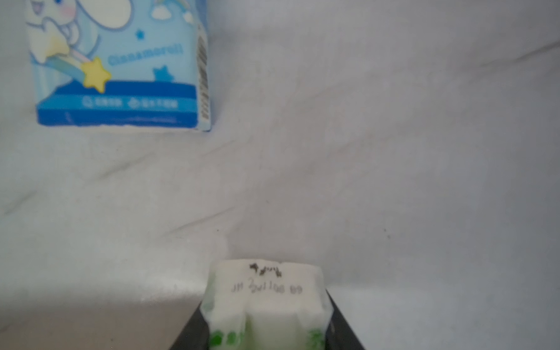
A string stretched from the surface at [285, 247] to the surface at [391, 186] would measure 5.4 cm.
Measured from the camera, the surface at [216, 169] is 9.1 cm away.
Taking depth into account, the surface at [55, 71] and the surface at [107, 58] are 1.7 cm apart.
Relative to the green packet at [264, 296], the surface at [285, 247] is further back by 2.8 cm.
